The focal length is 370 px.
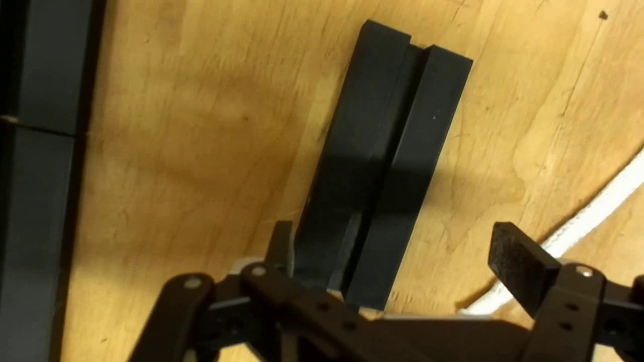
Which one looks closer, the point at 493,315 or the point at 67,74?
the point at 67,74

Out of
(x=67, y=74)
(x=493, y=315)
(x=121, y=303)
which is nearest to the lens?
(x=67, y=74)

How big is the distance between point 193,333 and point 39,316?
0.170m

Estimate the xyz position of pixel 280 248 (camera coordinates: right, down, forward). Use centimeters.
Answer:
(-1.5, 2.3, 13.0)

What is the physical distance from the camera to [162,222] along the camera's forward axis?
210mm

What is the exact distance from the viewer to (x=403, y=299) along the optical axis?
0.241 m

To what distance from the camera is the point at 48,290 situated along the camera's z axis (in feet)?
0.645

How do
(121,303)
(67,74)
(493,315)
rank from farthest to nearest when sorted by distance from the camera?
(493,315) → (121,303) → (67,74)

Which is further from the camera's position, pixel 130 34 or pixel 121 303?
pixel 121 303

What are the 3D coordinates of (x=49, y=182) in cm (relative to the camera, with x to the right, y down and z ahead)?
(-13.8, 0.0, 18.6)

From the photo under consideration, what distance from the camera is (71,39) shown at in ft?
0.577

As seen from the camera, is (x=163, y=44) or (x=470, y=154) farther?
(x=470, y=154)

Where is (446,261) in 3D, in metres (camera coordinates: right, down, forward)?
(0.080, 0.051, 0.241)

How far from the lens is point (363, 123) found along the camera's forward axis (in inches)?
8.03

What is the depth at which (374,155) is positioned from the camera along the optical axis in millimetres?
211

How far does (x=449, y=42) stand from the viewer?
0.216 metres

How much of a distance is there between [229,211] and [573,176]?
222 millimetres

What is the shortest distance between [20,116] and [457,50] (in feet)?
0.764

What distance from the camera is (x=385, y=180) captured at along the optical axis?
0.209 metres

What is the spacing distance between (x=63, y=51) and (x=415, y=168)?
18.8 centimetres

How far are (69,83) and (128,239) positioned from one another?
0.086 m

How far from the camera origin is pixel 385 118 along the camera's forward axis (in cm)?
20.8

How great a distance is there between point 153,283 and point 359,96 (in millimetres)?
160
